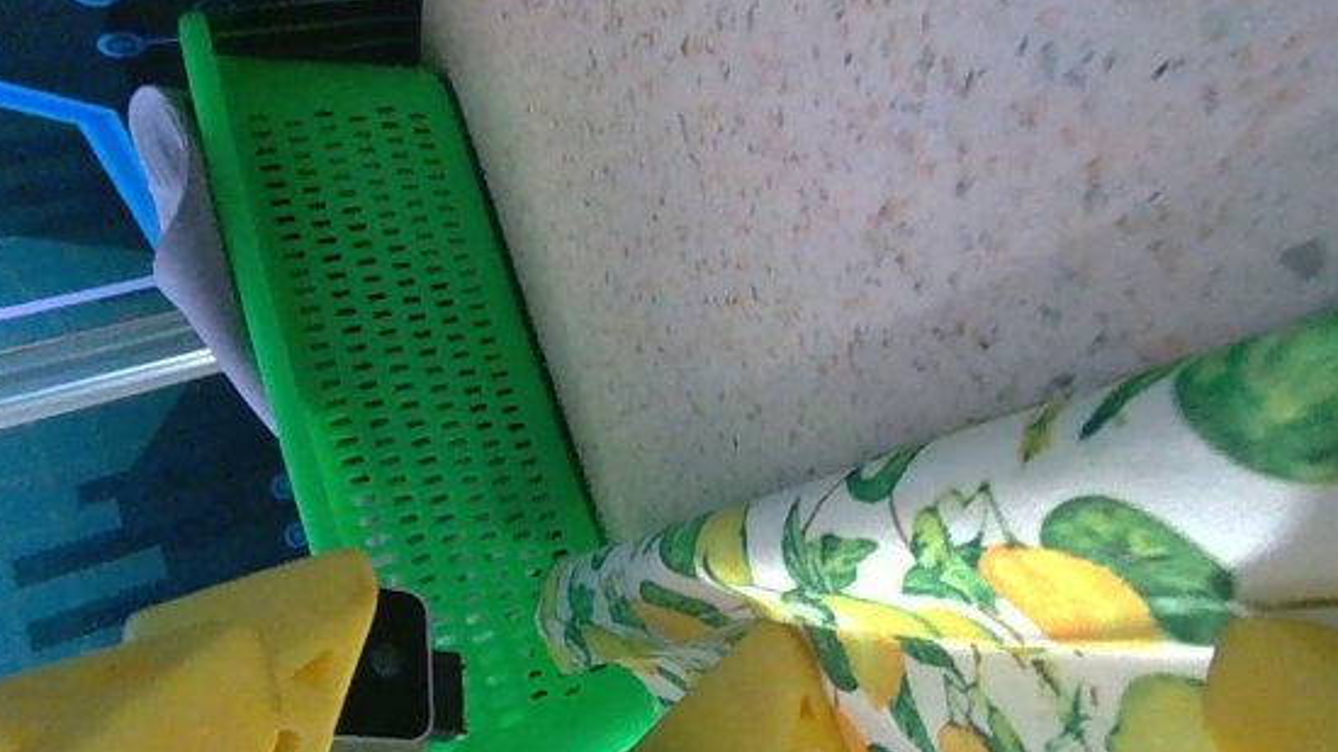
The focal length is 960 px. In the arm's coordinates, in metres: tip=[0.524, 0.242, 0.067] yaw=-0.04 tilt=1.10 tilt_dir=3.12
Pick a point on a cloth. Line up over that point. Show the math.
Cloth: pixel (195, 281)
Going straight down, the gripper lands at: (1063, 536)
Gap right in the picture ≈ -0.277 m
Gap up in the picture ≈ -0.057 m (measured parallel to the ground, though from here the point appears above the landing spot)
Picture right, in the arm's axes = (cos(yaw), sin(yaw)) = (cos(-0.04), sin(-0.04)) = (0.999, -0.040)
Picture up, in the arm's axes = (-sin(yaw), cos(yaw)) = (0.040, 0.999)
Move = gap right × picture right + gap up × picture up = -0.277 × (0.999, -0.040) + (-0.057) × (0.040, 0.999) = (-0.279, -0.046) m
Target = tip + move = (0.524, 0.242) + (-0.279, -0.046) = (0.245, 0.196) m
Distance to move = √((-0.279)² + (-0.046)²) = 0.283 m
Lined up to begin with (within 0.02 m)? 0.283 ≥ 0.02, so no
